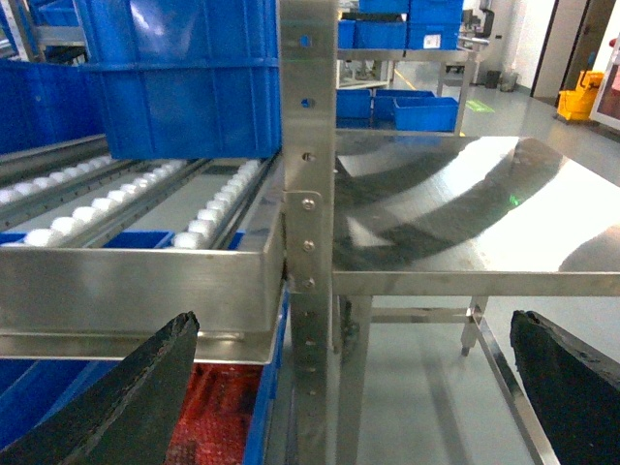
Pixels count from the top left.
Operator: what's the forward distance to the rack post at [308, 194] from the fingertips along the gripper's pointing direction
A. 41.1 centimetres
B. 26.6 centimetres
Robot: B.
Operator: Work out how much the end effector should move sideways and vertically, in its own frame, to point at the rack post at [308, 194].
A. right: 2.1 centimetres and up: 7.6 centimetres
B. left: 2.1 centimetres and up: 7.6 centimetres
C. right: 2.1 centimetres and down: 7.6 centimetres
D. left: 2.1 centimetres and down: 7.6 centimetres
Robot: D.
